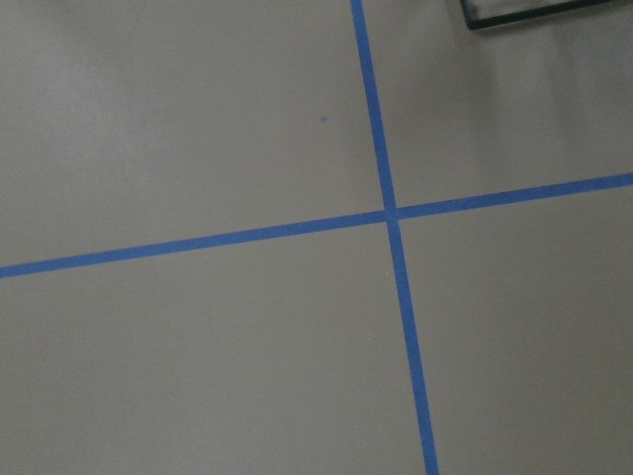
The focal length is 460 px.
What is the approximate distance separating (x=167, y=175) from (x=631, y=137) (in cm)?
38.8

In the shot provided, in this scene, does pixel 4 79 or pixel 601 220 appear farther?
pixel 4 79

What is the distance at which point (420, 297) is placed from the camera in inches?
14.78

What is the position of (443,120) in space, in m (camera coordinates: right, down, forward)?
(0.106, -0.100, 0.384)

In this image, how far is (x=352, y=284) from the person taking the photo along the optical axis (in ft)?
1.25

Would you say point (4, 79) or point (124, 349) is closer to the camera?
point (124, 349)

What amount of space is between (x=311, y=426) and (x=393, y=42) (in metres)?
0.33

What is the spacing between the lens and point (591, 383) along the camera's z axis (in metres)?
0.36

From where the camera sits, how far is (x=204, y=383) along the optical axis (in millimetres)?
388

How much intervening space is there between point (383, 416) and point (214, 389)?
0.14 meters

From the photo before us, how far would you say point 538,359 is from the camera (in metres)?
0.36

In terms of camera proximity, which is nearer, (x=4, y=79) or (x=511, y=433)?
(x=511, y=433)

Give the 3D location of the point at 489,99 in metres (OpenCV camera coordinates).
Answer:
(0.144, -0.117, 0.382)

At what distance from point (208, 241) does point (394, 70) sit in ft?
0.71

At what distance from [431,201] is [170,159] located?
22.9cm

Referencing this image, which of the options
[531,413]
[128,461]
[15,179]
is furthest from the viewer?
[15,179]

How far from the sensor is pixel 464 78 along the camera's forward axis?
0.39 metres

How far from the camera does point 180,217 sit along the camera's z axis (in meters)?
0.40

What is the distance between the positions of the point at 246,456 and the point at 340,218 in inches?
8.37

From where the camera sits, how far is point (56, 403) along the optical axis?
39.9cm

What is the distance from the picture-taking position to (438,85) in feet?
1.27

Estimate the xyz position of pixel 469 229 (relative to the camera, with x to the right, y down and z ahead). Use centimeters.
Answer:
(12.5, -0.8, 37.6)

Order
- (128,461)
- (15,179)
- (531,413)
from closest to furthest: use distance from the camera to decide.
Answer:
(531,413)
(128,461)
(15,179)
